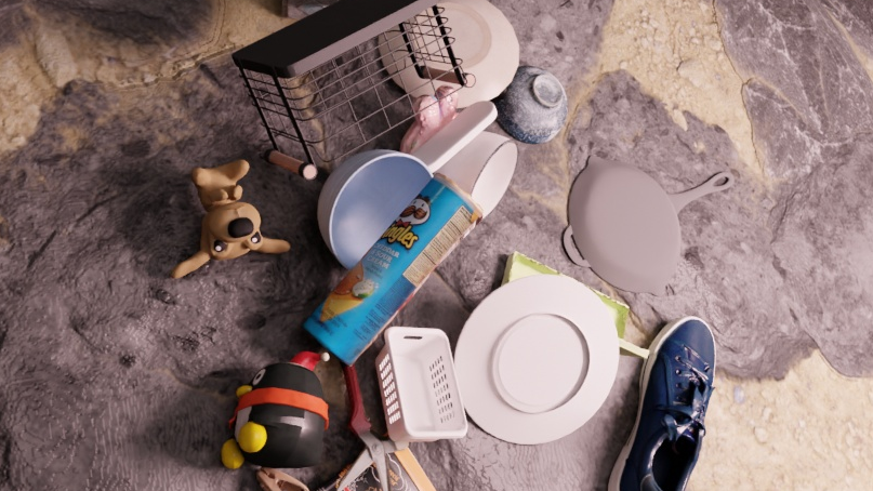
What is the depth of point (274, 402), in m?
0.976
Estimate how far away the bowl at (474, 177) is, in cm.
123.9
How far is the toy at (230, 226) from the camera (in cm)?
107.1
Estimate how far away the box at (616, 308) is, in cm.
126.2
